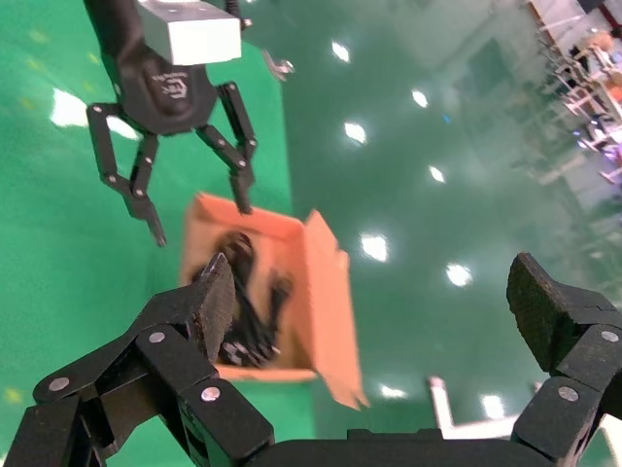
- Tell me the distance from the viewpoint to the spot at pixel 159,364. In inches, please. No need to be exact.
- 4 in
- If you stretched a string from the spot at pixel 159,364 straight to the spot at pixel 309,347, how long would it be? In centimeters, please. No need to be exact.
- 54 cm
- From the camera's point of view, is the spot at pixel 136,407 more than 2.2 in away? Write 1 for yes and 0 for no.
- 1
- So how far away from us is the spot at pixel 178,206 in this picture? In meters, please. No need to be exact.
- 0.63 m
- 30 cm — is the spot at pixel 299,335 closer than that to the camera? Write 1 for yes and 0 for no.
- 0
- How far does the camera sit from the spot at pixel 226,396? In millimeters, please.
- 82 mm
